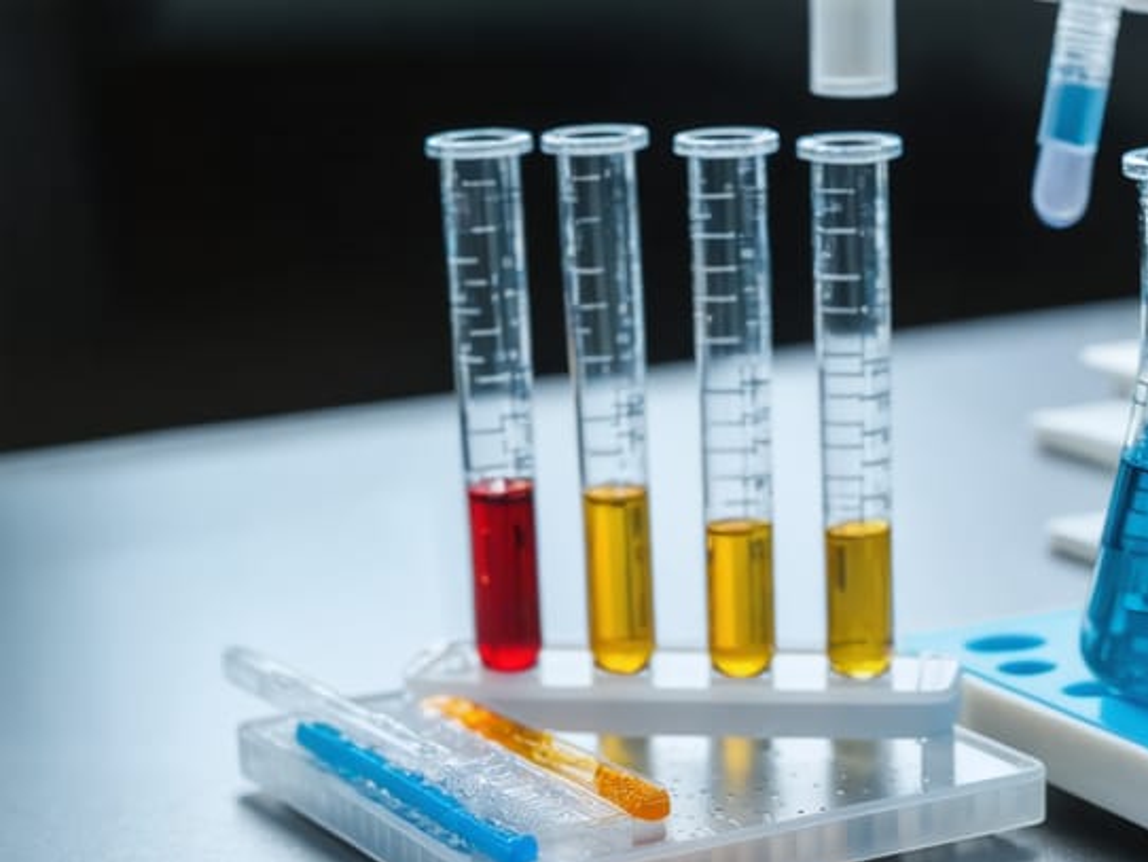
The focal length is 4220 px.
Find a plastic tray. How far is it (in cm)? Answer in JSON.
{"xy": [702, 829], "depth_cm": 100.3}
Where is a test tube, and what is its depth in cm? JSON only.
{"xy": [606, 380], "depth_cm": 109.6}
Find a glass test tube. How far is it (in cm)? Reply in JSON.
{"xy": [736, 386], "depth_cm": 107.9}
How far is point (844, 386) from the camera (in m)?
1.071
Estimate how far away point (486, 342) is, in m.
1.097
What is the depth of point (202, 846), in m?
1.041
